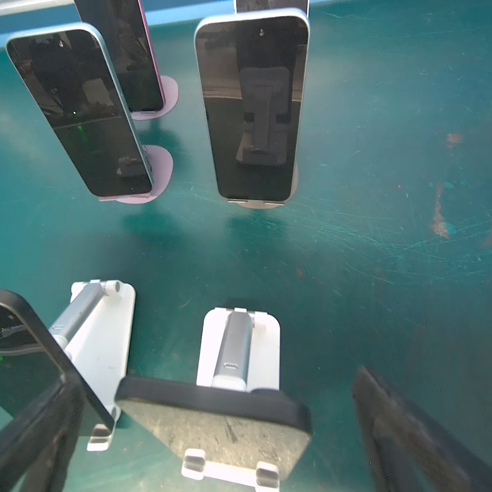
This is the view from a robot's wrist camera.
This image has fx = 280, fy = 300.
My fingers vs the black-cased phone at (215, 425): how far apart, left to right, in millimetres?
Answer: right by 2 millimetres
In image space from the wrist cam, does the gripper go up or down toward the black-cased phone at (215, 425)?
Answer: down
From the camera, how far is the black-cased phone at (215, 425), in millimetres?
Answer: 101 millimetres
